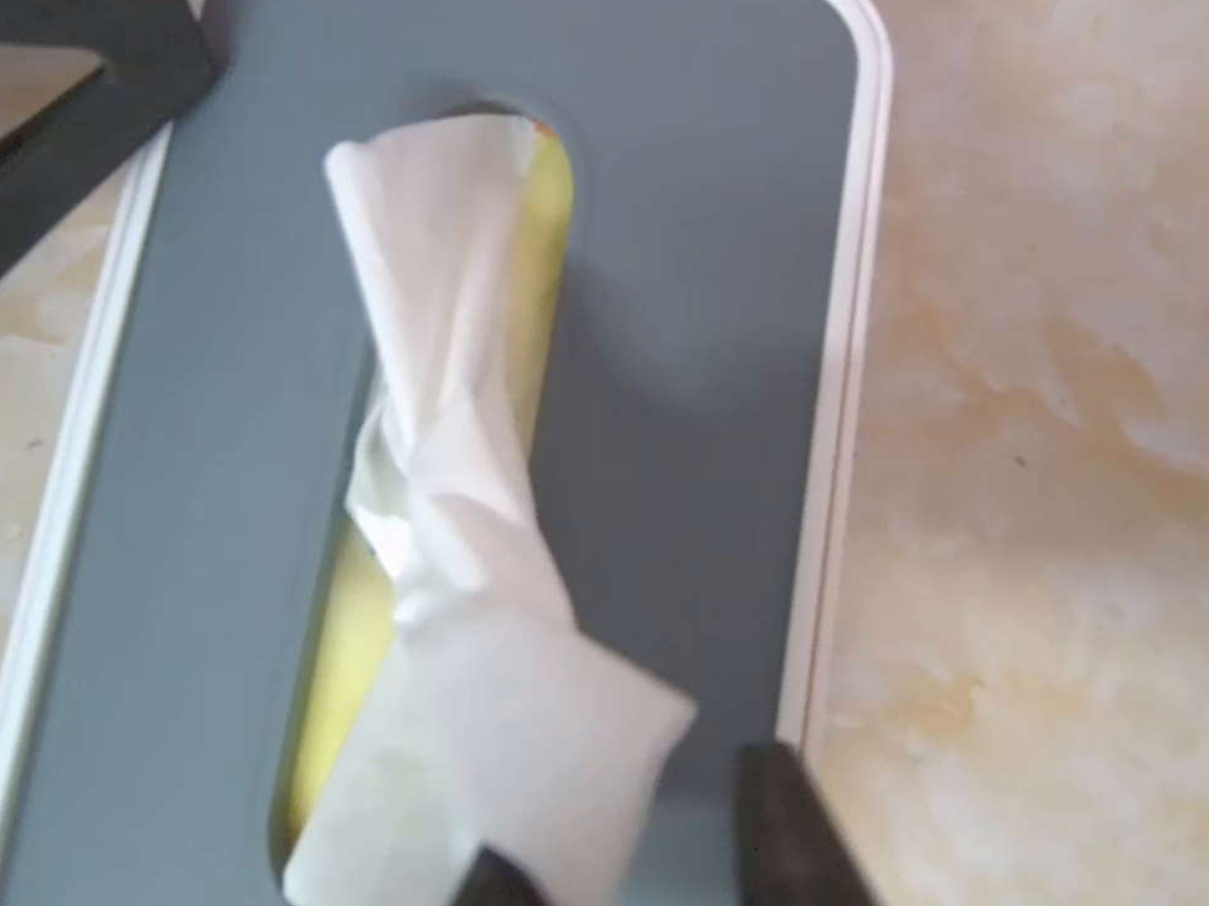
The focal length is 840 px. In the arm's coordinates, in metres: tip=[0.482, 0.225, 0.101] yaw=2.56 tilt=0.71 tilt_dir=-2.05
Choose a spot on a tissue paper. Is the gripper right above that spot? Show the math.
Tissue paper: pixel (505, 772)
Where the gripper would land: (652, 817)
Gap right in the picture ≈ -0.012 m
Gap up in the picture ≈ 0.008 m
Picture right, in the arm's axes = (cos(yaw), sin(yaw)) = (cos(2.56), sin(2.56)) = (-0.836, 0.549)
Picture up, in the arm's axes = (-sin(yaw), cos(yaw)) = (-0.549, -0.836)
Move = gap right * picture right + gap up * picture up = -0.012 * (-0.836, 0.549) + 0.008 * (-0.549, -0.836) = (0.006, -0.013) m
Goal = tip + move = (0.482, 0.225) + (0.006, -0.013) = (0.488, 0.212) m
Distance to move = sqrt(0.006^2 + (-0.013)^2) = 0.014 m
Lined up (within 0.02 m)? 0.014 < 0.02, so yes
